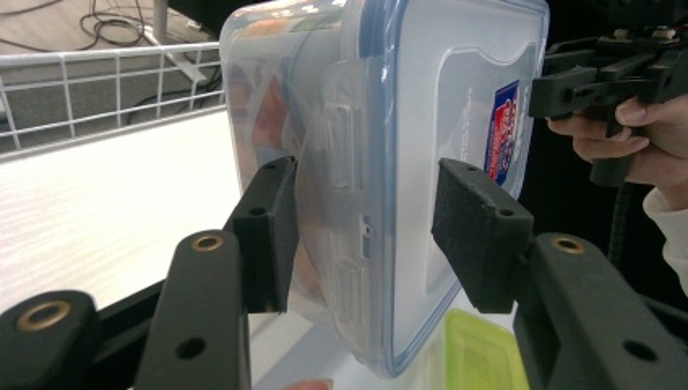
Q: Find the distance between the container located at (406, 122) and the camera. Reply in plain English.
A: The estimated depth of the container located at (406, 122) from the camera is 4.1 in.
Q: Tell which is farther away: the spot at pixel (537, 290) or the spot at pixel (351, 356). Reply in plain English.
A: When the spot at pixel (537, 290) and the spot at pixel (351, 356) are compared by camera distance, the farther is the spot at pixel (351, 356).
Q: How far away from the viewer does the spot at pixel (438, 39) sit? Reply in plain English.
A: In camera coordinates, the spot at pixel (438, 39) has a depth of 4.5 in.
Q: Give me the depth of the spot at pixel (396, 30). Reply in plain English.
A: The camera is separated from the spot at pixel (396, 30) by 3.6 in.
Q: Find the depth of the spot at pixel (91, 366). Reply in plain English.
A: The depth at the spot at pixel (91, 366) is 2.4 in.
Q: Which one is farther, camera-wise: the spot at pixel (283, 228) or the spot at pixel (609, 181)? Reply in plain English.
A: Looking at the spot at pixel (283, 228) and the spot at pixel (609, 181), the one further back is the spot at pixel (609, 181).
Q: dist the container located at (406, 122) to the spot at pixel (91, 366)? Reply in plain English.
A: Going straight from the container located at (406, 122) to the spot at pixel (91, 366) covers 3.6 in.
